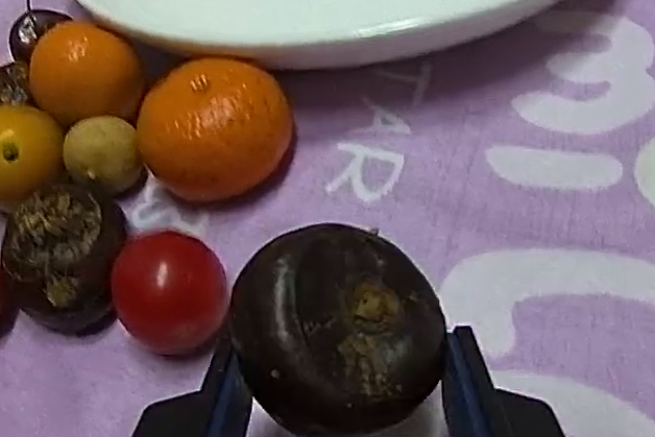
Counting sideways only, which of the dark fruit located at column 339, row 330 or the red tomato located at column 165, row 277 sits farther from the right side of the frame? the red tomato
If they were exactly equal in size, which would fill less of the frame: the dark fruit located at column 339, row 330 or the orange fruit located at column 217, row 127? the orange fruit
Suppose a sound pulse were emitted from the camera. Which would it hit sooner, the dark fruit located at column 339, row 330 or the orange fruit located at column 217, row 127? the dark fruit
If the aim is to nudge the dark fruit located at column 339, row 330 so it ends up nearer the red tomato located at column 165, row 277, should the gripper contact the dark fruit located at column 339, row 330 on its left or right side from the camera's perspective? right
